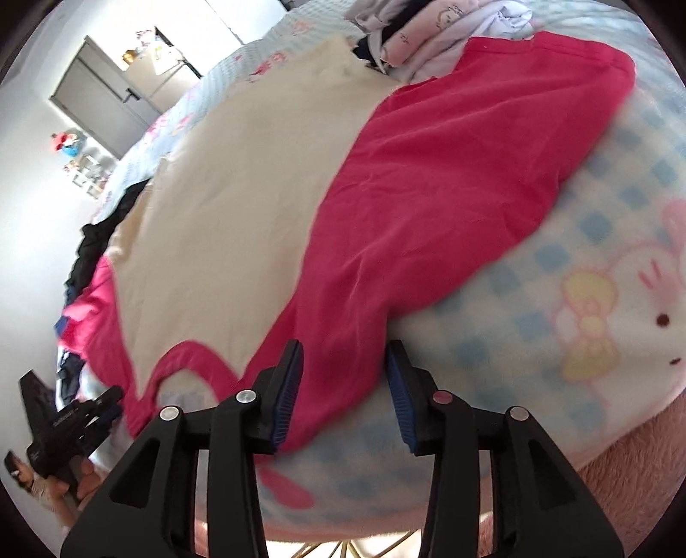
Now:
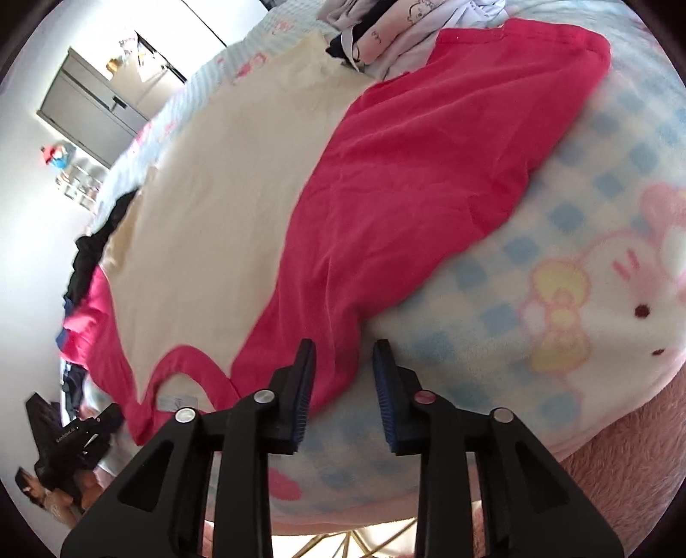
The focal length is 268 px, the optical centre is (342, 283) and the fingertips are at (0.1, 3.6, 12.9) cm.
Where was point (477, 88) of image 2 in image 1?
[509, 96]
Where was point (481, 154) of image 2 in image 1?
[513, 162]
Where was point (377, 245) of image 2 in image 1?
[412, 246]
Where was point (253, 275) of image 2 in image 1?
[273, 270]
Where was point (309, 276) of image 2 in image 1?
[336, 274]
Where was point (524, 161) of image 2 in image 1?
[555, 171]
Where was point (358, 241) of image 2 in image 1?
[392, 241]
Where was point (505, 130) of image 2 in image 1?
[537, 139]
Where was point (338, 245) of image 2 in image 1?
[372, 244]
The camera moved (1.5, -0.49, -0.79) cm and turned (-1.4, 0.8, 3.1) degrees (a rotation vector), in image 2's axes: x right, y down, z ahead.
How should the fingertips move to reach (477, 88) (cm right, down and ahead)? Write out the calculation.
Same point in image 1: (509, 96)
Lens distortion: too large to triangulate
Depth by eye ≈ 13.3 cm
Right of the camera ≈ 9.6 cm
Down from the camera ≈ -13.9 cm
Offset = (right, down, depth) - fingertips = (9.6, -13.9, 13.3) - (0.1, 3.6, 12.9) = (9.5, -17.5, 0.4) cm
Is that point where the fingertips would close? no
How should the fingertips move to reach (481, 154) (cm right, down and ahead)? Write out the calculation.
Same point in image 1: (513, 162)
Lens distortion: too large to triangulate
Depth by eye ≈ 13.1 cm
Right of the camera ≈ 8.3 cm
Down from the camera ≈ -7.7 cm
Offset = (right, down, depth) - fingertips = (8.3, -7.7, 13.1) - (0.1, 3.6, 12.9) = (8.2, -11.3, 0.2) cm
Is that point where the fingertips would close? no
